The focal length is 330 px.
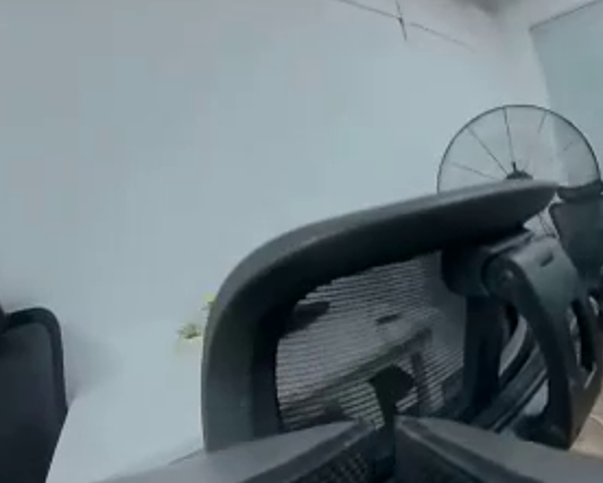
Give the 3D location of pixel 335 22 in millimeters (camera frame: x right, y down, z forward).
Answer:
(121, -1088, 1483)

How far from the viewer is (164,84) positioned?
1.095 m

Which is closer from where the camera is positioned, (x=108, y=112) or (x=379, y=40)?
(x=108, y=112)

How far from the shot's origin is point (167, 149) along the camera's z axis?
3.571ft

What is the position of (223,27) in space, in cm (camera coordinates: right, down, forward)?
(-33.8, -83.8, 121.1)

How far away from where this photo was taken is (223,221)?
1.161m

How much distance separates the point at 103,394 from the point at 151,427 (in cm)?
17.3

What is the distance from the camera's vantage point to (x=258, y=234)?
121.6 centimetres

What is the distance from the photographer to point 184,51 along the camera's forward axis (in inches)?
44.58

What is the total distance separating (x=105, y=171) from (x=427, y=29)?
2001 millimetres

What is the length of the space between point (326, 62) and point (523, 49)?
6.921 ft

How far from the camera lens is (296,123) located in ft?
4.350

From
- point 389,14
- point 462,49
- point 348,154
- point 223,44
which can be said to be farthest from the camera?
point 462,49

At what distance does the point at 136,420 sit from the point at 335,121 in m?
1.343

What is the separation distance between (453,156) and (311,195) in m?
0.747

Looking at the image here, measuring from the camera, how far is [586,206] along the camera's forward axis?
5.790 feet

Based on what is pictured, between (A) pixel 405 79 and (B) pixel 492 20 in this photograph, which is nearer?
(A) pixel 405 79

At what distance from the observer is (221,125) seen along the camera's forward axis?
1.183 metres

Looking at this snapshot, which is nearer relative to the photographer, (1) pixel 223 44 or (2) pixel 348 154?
(1) pixel 223 44

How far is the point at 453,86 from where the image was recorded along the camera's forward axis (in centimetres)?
189.8

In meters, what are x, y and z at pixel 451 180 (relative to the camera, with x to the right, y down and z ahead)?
(0.726, -0.315, 1.492)

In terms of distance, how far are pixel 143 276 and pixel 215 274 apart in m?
0.230

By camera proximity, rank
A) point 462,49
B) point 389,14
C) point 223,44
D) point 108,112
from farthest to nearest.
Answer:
point 462,49, point 389,14, point 223,44, point 108,112
